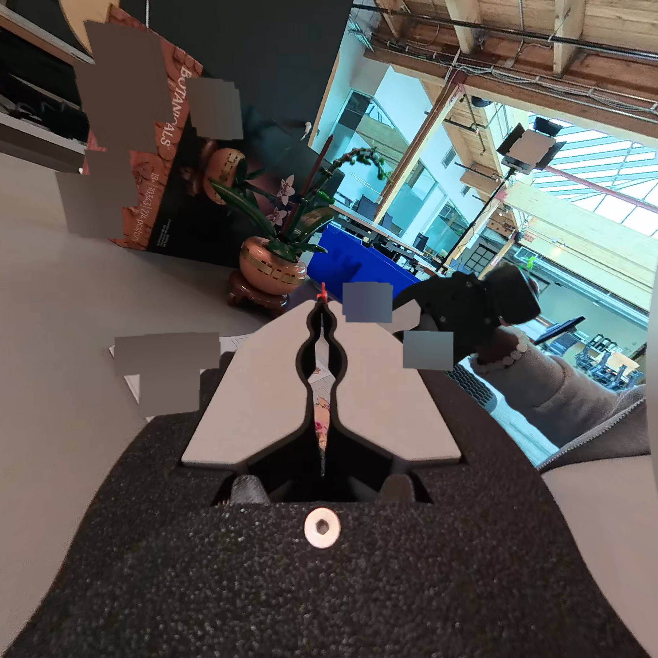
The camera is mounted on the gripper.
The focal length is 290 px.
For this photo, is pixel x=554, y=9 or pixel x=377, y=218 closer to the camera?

pixel x=554, y=9

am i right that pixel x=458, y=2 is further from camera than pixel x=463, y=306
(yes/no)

yes

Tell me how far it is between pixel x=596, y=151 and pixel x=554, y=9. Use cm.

206 cm

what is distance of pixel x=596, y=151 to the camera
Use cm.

423 cm

